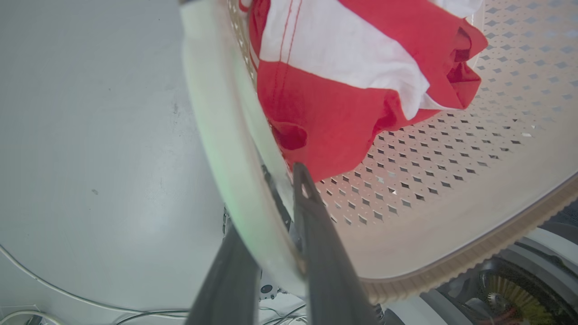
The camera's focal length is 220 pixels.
[request] Pixel 50,209 is less than 30 centimetres from camera, true? Yes or no?
[reply] No.
[request] Please report the distance between the lens and pixel 134,243.
[reply] 45.0 centimetres.
[request] Pixel 129,259 from pixel 134,243, distance?
[reply] 3.6 centimetres.
[request] What's the distance to pixel 143,97 from the camera position?
[reply] 41.1 centimetres.
